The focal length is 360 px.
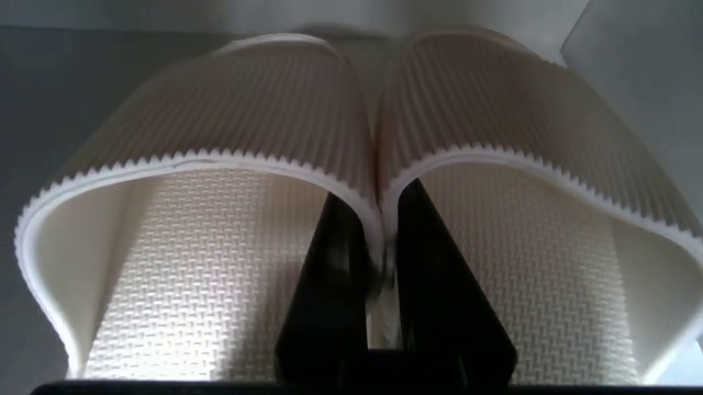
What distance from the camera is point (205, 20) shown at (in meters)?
0.254

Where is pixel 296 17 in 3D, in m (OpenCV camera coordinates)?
(-0.037, -0.125, 0.252)

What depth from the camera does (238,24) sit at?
257 mm

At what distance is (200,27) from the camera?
25.8cm

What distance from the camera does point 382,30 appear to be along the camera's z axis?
0.849 feet

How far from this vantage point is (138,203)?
0.427 feet

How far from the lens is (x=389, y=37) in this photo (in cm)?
26.3

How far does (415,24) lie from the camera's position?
256mm

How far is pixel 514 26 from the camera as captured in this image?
25.7 cm

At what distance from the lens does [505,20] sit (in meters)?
0.253
